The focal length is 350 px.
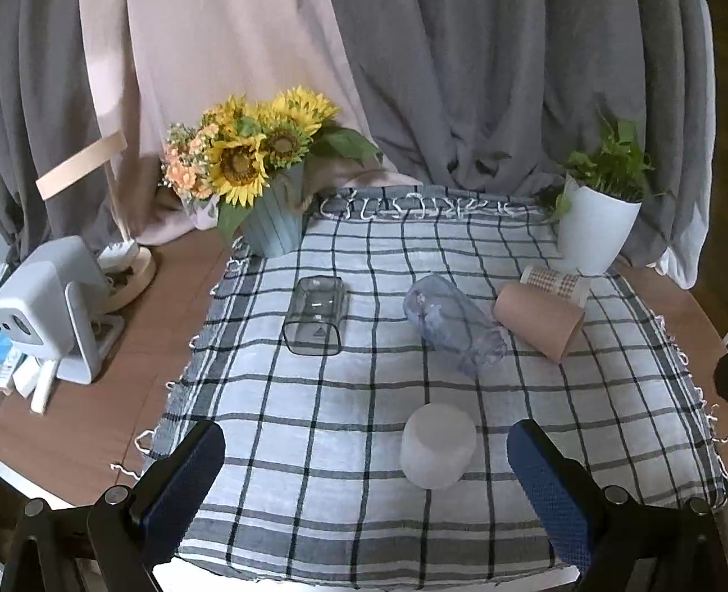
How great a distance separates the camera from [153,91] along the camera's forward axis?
45.4 cm

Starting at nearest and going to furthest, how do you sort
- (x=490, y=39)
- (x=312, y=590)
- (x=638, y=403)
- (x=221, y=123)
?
(x=312, y=590)
(x=638, y=403)
(x=221, y=123)
(x=490, y=39)

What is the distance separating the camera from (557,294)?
40.2 centimetres

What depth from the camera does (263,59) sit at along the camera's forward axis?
0.477 metres

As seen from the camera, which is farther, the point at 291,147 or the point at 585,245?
the point at 585,245

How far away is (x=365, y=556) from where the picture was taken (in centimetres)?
23.4

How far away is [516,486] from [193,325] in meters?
0.466

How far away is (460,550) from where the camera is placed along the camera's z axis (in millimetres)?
230

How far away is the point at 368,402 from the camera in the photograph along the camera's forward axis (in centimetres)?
35.7

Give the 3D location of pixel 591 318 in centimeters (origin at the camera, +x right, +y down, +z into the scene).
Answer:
(33.4, 2.6, 42.8)

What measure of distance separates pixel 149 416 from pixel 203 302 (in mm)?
208

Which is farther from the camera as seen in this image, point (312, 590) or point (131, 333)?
point (131, 333)

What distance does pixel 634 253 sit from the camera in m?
0.513

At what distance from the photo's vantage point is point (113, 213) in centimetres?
60.0

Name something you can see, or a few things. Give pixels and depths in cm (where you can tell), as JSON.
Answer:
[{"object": "pink cup", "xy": [538, 321], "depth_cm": 36.4}, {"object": "white plant pot", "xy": [597, 227], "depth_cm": 44.5}, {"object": "clear bluish cup", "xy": [454, 324]}, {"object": "frosted white cup", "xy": [438, 453], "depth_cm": 24.8}, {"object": "sunflower vase", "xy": [271, 207], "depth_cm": 50.2}, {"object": "checked cloth", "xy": [346, 393], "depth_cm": 36.8}]

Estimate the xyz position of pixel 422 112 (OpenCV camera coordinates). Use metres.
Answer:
(0.098, -0.313, 0.522)

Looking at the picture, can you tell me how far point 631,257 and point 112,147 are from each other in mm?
939

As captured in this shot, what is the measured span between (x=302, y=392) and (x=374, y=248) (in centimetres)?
29.0
